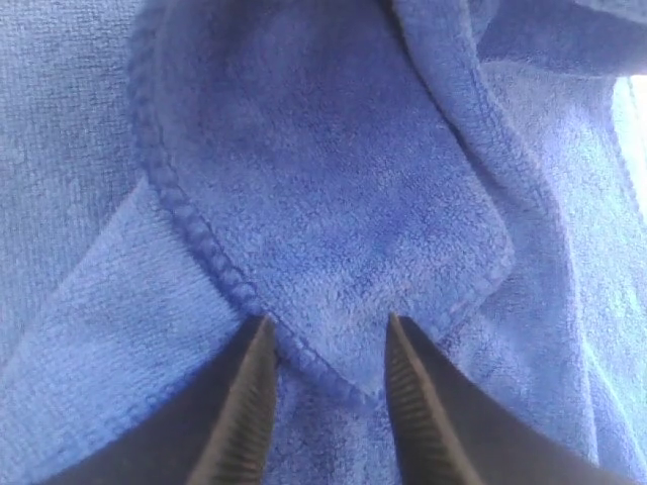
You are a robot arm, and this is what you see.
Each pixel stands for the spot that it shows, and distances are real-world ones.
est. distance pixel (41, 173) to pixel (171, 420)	7.2 cm
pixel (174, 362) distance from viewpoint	11.7 cm
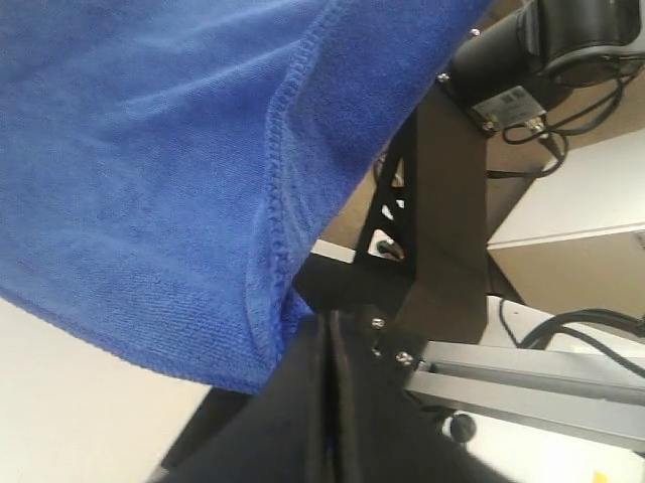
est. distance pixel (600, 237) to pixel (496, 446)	110.0 cm
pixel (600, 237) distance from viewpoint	137.3 cm
